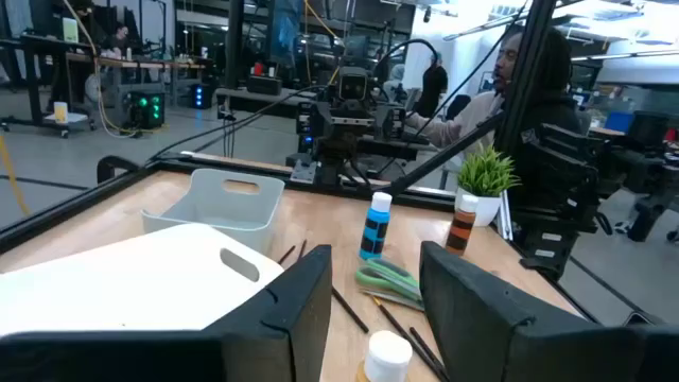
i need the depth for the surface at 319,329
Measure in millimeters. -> 82 mm.
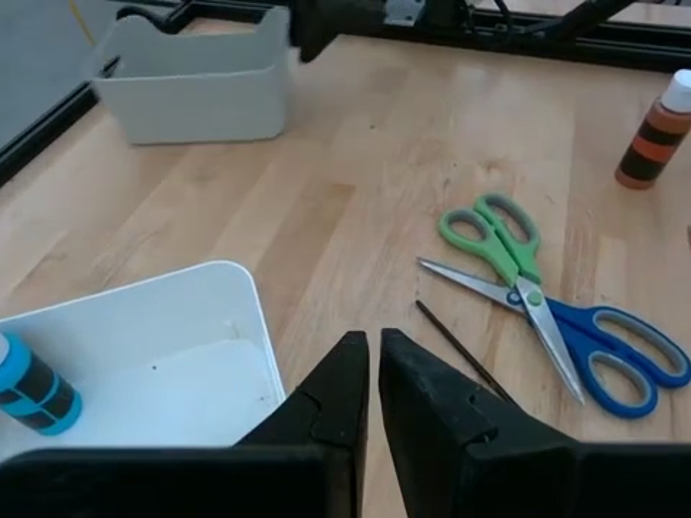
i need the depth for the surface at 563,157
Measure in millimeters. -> 463 mm.
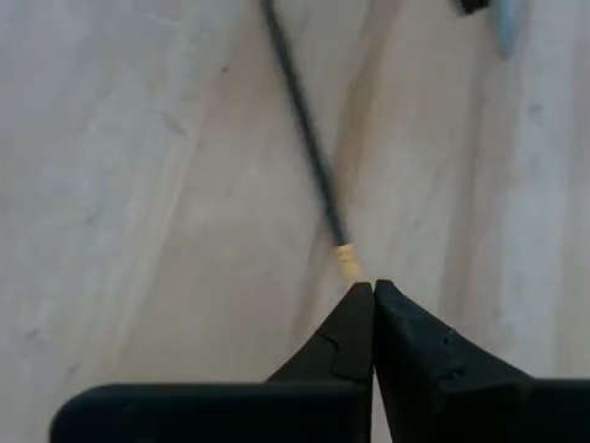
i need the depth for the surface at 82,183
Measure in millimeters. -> 128 mm.
